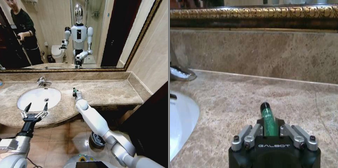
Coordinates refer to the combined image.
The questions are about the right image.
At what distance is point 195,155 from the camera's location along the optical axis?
8.17 inches

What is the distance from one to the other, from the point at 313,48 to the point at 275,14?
14.0cm

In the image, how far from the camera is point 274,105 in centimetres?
29.5

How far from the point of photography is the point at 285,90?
34.8cm

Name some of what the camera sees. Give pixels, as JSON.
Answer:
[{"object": "green tube", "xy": [268, 119]}]

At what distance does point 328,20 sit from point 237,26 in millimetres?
284

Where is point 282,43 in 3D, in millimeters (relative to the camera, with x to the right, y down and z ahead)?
(94, -99, 370)

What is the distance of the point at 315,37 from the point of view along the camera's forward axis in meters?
0.33

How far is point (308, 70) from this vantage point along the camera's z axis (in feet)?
1.21

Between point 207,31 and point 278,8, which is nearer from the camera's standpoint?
point 278,8

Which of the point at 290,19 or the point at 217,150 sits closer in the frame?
the point at 217,150

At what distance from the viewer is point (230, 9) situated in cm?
38.9

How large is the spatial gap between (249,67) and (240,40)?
0.252ft

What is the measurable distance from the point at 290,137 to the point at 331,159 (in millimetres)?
104

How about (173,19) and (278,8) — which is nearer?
(278,8)

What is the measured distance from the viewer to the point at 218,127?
253 mm

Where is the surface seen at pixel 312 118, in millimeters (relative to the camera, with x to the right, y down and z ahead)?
(136, 60, 250)

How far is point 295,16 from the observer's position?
32.4cm
